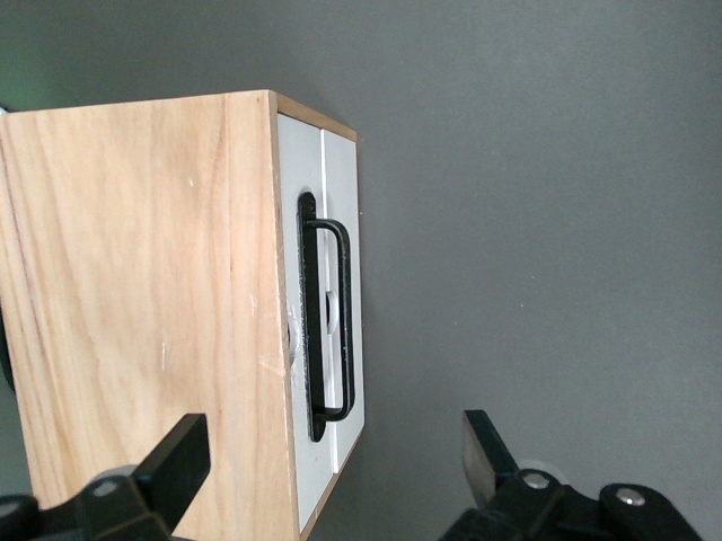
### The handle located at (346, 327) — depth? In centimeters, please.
38.8

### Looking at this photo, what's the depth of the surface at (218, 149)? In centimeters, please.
28.8

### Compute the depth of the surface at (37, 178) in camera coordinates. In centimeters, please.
32.9

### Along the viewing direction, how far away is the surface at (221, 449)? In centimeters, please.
33.0

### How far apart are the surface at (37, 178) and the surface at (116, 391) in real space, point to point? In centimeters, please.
17.5

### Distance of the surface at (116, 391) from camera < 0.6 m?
Yes.

